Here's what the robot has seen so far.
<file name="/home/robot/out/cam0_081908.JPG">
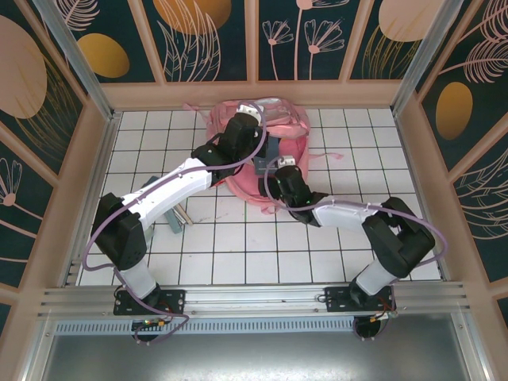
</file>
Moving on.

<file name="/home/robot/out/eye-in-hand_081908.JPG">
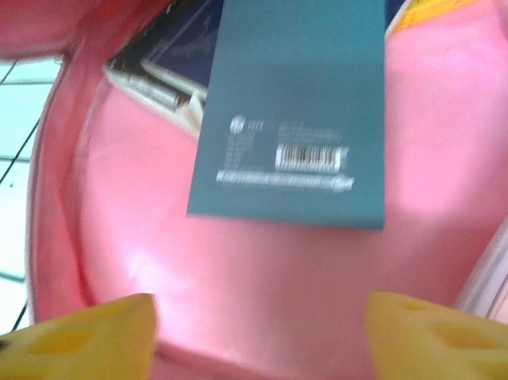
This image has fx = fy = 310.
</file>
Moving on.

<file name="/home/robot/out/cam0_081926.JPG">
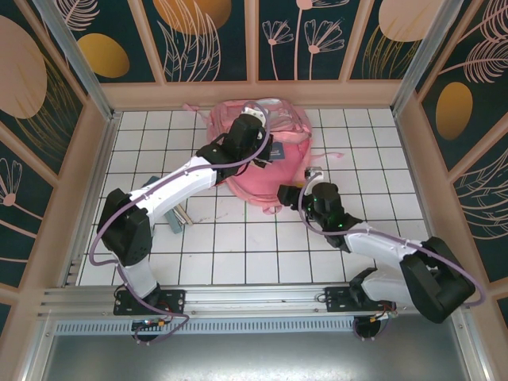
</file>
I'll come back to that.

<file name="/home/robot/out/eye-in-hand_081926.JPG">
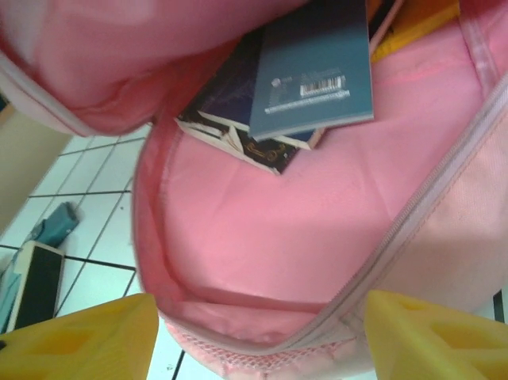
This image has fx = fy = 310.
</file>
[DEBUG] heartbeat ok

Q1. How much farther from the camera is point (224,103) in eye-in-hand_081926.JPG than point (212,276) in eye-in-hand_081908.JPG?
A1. 13.4 cm

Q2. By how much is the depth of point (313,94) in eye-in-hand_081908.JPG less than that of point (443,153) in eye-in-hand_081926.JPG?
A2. 4.0 cm

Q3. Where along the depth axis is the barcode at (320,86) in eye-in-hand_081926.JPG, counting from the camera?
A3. Approximately 22.5 cm

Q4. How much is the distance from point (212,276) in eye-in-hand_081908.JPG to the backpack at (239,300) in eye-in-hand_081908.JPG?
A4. Approximately 1.9 cm

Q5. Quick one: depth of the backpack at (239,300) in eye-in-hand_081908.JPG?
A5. Approximately 15.2 cm

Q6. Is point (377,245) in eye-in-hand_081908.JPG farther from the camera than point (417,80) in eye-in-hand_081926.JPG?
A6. No

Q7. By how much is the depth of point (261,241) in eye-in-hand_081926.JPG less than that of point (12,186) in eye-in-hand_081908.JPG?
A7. 5.4 cm

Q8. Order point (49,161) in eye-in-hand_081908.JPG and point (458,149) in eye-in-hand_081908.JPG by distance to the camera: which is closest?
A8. Point (458,149) in eye-in-hand_081908.JPG

